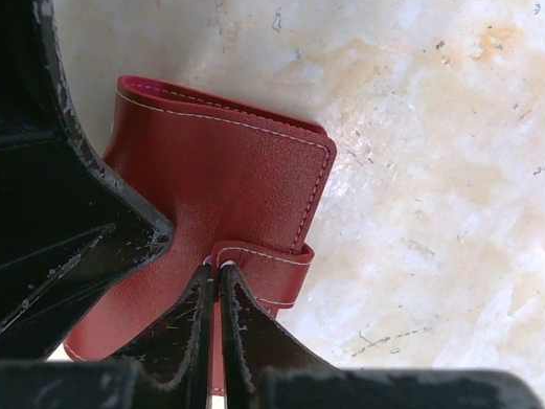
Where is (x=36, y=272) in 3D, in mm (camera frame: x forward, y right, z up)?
(93, -51, -15)

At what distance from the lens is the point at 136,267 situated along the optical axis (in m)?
0.14

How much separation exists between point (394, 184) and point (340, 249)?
0.103ft

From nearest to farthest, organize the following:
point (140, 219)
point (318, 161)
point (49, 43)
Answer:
point (49, 43)
point (140, 219)
point (318, 161)

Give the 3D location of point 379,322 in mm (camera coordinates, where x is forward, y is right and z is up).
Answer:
(190, 43, -49)

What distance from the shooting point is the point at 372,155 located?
16.5cm

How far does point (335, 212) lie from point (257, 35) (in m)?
0.07

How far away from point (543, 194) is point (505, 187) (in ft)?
0.05

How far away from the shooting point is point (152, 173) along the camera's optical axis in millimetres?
135

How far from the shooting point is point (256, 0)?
144mm

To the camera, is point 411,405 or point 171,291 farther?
point 171,291

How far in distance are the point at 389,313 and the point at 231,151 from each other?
99 millimetres

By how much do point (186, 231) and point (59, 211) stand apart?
6.1 cm

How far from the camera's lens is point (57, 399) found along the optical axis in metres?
0.03

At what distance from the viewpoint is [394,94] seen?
159 millimetres

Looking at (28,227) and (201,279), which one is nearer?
(28,227)

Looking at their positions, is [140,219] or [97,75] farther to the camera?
[97,75]

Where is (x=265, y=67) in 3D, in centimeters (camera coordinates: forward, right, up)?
(15.1, -0.3, 4.5)

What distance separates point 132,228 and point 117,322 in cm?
5.7

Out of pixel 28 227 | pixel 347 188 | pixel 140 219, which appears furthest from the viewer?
pixel 347 188

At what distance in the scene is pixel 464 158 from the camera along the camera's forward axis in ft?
0.55

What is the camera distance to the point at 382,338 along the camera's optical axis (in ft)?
0.63

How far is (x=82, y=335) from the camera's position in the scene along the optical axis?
0.16 metres
